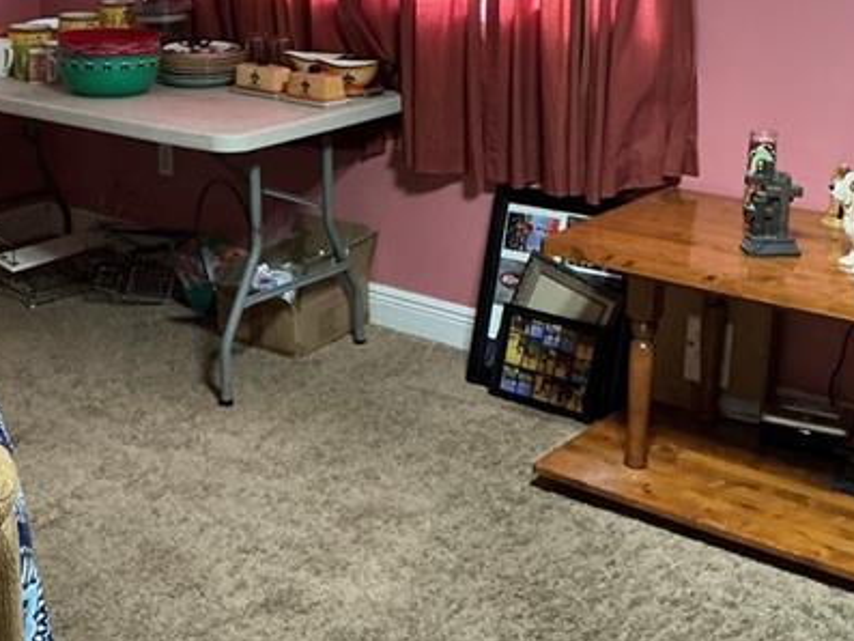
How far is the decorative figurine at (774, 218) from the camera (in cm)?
288.1
